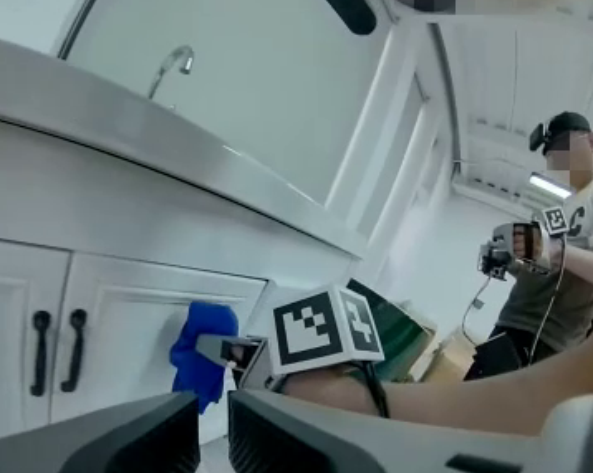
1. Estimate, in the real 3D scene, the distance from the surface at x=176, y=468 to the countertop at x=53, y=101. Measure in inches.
8.9
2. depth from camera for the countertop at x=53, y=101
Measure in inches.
4.3
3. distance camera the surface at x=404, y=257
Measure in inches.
141.5
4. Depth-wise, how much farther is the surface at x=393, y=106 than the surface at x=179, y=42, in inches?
49.9
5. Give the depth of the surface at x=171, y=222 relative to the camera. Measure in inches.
9.4
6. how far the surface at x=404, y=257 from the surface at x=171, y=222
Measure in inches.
147.7
